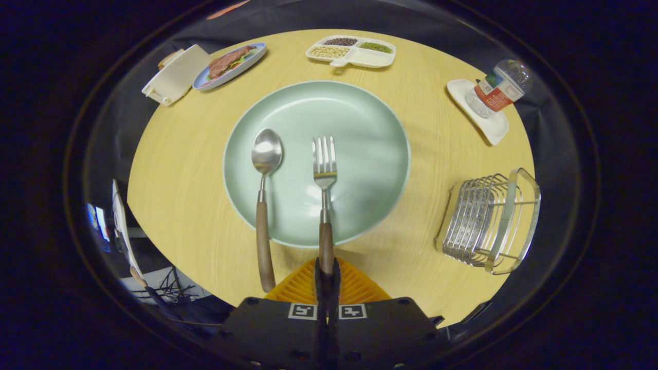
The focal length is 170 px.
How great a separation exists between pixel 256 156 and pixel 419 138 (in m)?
0.199

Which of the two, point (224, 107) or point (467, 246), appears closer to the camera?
point (467, 246)

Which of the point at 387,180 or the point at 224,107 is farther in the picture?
the point at 224,107

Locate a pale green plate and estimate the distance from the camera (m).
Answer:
[370, 134], 0.175 m

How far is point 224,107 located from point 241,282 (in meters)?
0.315

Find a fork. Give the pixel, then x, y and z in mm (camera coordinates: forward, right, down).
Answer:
(324, 169), at (172, -10, -21)

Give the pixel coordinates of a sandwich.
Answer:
(229, 65)

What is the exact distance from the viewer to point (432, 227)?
16.4cm

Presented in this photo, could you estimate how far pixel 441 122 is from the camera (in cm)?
18.2

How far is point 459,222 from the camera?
0.125 metres

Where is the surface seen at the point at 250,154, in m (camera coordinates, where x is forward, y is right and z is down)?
(0.180, -0.101, -0.046)

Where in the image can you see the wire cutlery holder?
(490, 221)

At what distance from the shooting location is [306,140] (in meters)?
0.181

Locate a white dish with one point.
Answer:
[488, 129]

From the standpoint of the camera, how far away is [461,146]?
176 mm

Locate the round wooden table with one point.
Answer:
[180, 180]

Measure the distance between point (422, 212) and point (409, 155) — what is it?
0.076 m

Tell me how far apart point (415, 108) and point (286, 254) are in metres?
0.274

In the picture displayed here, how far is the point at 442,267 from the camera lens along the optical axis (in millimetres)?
155

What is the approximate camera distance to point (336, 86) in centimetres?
16.7

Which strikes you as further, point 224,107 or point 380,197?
point 224,107

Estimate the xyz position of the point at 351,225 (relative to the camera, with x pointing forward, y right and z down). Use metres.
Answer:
(0.157, 0.017, 0.043)

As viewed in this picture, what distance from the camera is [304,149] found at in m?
0.180
